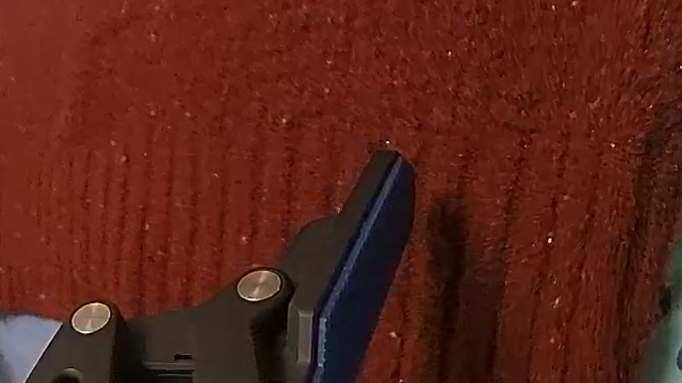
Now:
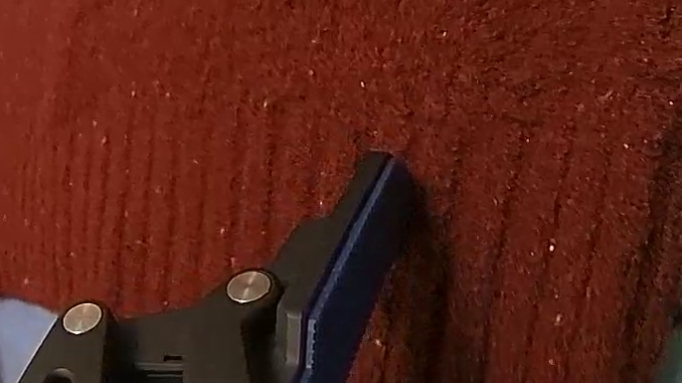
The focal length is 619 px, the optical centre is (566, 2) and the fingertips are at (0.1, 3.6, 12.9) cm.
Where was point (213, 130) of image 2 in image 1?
[232, 145]
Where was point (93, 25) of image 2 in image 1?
[110, 47]
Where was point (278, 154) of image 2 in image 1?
[297, 166]
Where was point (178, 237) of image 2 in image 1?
[200, 246]
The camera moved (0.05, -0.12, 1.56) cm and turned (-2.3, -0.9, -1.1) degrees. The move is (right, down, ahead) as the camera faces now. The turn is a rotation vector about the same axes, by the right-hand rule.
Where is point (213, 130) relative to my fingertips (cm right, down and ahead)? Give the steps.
Same point in image 1: (232, 145)
Lens distortion: too large to triangulate
Depth by eye ≈ 14.4 cm
Right of the camera ≈ -9.5 cm
Down from the camera ≈ 3.4 cm
Offset = (right, down, depth) − fingertips = (-9.5, 3.4, 14.4) − (0.1, 3.6, 12.9) = (-9.6, -0.2, 1.5) cm
Between the fingers? no
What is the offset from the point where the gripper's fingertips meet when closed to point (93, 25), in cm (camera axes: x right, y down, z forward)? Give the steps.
Same point in image 1: (110, 47)
Lens distortion: too large to triangulate
Depth by eye ≈ 17.7 cm
Right of the camera ≈ -17.3 cm
Down from the camera ≈ 0.8 cm
Offset = (right, down, depth) − fingertips = (-17.3, 0.8, 17.7) − (0.1, 3.6, 12.9) = (-17.4, -2.8, 4.8) cm
Between the fingers? no
